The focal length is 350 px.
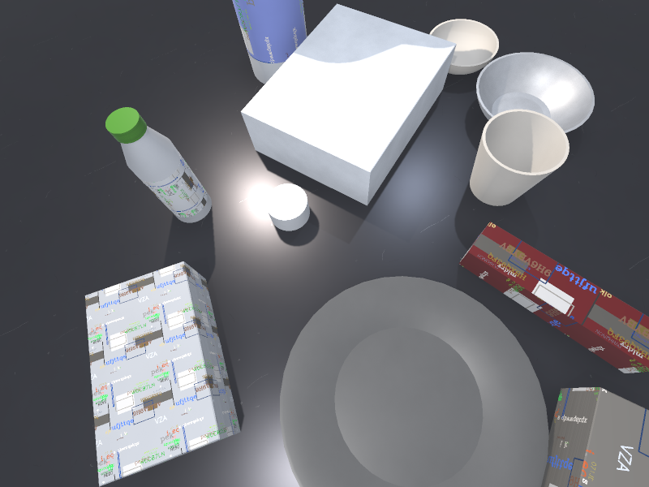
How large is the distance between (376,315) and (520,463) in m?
0.177

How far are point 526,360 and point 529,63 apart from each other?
38.4 centimetres

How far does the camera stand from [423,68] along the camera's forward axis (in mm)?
418

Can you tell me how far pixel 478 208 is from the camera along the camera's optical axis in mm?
420

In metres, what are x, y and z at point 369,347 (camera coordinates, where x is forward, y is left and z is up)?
(0.360, -0.046, -0.108)

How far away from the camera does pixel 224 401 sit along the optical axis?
0.325 m

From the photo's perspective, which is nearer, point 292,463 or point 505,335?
point 292,463

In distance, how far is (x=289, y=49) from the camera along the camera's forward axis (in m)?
0.471

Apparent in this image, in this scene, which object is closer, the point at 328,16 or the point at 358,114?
the point at 358,114

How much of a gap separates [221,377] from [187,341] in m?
0.054

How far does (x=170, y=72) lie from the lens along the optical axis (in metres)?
0.547

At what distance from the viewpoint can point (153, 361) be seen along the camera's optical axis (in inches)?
12.32

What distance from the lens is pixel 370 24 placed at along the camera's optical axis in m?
0.455

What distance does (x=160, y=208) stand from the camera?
0.449 m

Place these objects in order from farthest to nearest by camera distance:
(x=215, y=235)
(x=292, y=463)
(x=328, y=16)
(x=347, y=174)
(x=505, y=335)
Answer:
(x=328, y=16) > (x=215, y=235) > (x=347, y=174) > (x=505, y=335) > (x=292, y=463)

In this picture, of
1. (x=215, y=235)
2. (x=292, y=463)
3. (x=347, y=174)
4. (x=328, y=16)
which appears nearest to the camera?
(x=292, y=463)

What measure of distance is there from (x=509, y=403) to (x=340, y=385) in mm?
158

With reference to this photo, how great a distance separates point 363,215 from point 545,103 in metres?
0.296

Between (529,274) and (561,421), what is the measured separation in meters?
0.133

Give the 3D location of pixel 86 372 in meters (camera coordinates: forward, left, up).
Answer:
(0.373, 0.254, -0.137)

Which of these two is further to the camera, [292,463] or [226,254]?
[226,254]

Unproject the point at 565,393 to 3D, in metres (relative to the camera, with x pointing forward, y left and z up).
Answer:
(0.326, -0.225, -0.140)

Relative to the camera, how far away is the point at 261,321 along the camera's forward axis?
1.254 ft
